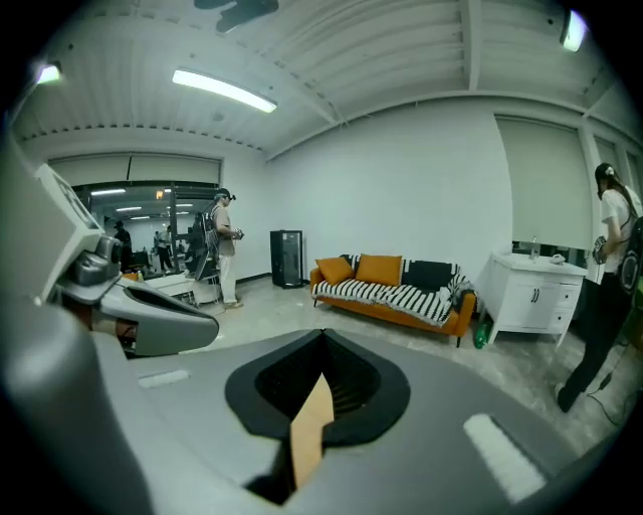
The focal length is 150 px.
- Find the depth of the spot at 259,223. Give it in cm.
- 304.4 centimetres
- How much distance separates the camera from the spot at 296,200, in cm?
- 260.9 centimetres
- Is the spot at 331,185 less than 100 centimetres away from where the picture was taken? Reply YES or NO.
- NO
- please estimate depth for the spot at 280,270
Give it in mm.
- 2582 millimetres
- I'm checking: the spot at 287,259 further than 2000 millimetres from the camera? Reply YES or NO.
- YES
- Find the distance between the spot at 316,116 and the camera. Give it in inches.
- 71.9 inches
